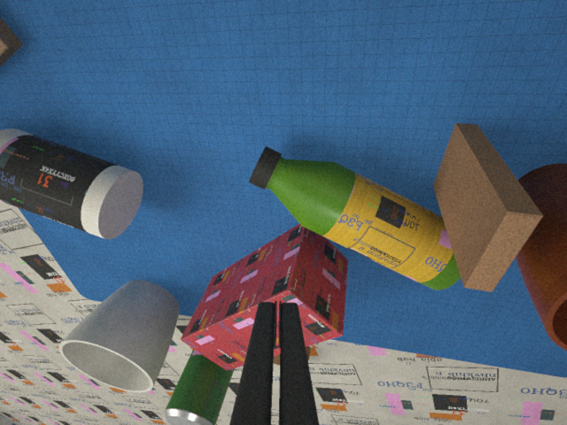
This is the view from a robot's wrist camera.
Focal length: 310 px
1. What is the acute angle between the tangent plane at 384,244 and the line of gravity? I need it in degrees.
81°
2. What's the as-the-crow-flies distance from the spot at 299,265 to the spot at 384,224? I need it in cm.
7.4 centimetres
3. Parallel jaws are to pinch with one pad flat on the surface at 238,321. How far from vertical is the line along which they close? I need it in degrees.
0°
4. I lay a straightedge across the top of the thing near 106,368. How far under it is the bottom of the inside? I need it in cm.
9.4 centimetres
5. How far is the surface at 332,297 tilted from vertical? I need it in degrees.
0°
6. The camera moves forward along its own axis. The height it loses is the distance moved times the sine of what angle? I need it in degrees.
51°
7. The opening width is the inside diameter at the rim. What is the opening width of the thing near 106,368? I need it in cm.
10.8 centimetres
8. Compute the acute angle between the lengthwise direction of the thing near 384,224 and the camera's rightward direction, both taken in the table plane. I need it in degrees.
24°
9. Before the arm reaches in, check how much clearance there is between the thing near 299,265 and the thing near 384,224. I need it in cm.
2.1 centimetres
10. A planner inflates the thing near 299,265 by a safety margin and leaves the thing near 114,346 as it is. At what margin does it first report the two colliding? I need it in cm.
7.1 centimetres
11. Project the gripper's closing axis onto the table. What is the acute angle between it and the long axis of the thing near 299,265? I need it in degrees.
45°
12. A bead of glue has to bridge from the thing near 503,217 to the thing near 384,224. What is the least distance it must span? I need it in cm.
1.0 centimetres
